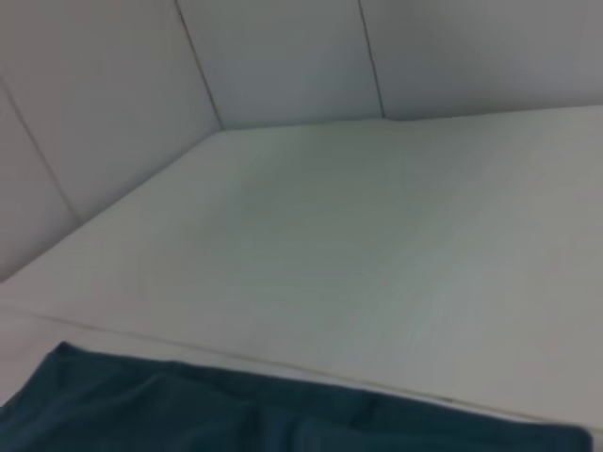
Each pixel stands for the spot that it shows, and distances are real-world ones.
- Please estimate how far pixel (x=188, y=411) lies from pixel (x=467, y=284).
- Estimated: 0.272 meters.
- Pixel (x=416, y=221) — depth?
- Looks like 0.657 meters.
- How far away does pixel (x=467, y=284) sit from the point where this was shot?
- The camera is 0.530 meters from pixel (x=467, y=284).
- Pixel (x=162, y=72) further away than pixel (x=250, y=224)? Write 1 for yes and 0 for no.
- 1
- When you look at this picture and think about how far things are from the camera, which would you say is nearer, pixel (x=188, y=411) or pixel (x=212, y=292)?
- Pretty sure it's pixel (x=188, y=411).
